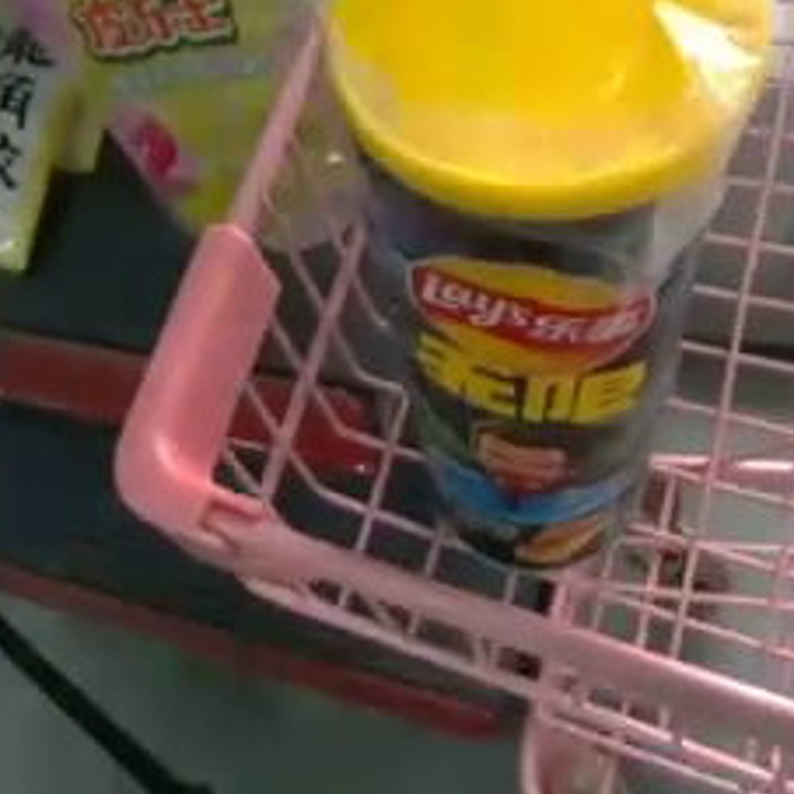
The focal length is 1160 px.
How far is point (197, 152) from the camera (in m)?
0.51
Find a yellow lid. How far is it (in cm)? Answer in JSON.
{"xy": [550, 1], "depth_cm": 17.9}
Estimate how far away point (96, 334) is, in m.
0.56
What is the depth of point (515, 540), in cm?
32.0
